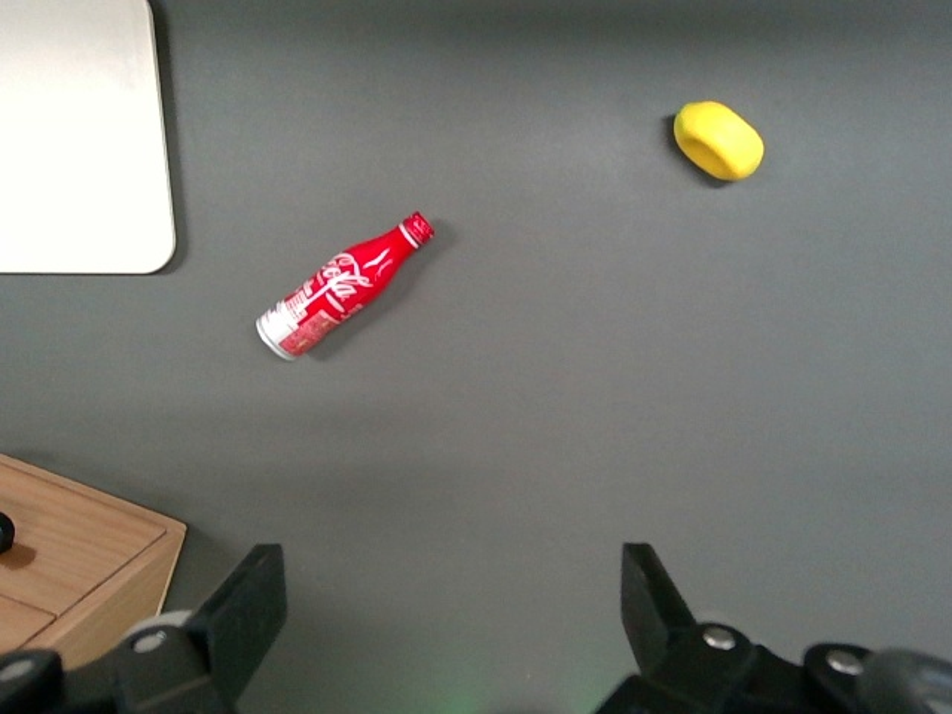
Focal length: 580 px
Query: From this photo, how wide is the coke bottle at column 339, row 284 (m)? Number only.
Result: 0.051
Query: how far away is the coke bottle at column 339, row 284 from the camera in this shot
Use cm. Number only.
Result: 51.2
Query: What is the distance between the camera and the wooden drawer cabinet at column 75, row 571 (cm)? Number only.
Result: 50.4
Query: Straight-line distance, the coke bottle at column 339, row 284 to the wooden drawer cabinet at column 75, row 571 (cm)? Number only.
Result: 34.7
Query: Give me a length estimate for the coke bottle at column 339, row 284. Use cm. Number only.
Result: 18.5
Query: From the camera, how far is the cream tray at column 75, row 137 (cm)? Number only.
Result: 55.2
